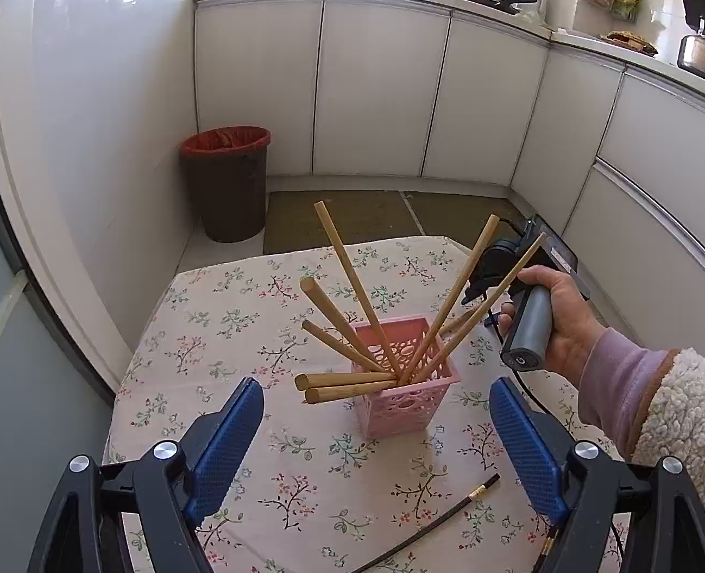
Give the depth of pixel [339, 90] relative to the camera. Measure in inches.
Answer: 37.5 inches.
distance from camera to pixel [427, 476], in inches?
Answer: 11.2 inches.
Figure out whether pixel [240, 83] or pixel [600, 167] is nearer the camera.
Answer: Pixel [600, 167].
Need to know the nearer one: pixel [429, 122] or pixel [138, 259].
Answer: Pixel [138, 259].
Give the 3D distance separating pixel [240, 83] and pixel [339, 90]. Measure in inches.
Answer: 12.6 inches.
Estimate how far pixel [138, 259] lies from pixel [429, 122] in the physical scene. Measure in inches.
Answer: 39.3 inches.
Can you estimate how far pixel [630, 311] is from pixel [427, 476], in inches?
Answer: 32.1 inches.
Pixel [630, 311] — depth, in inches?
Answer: 27.3 inches.
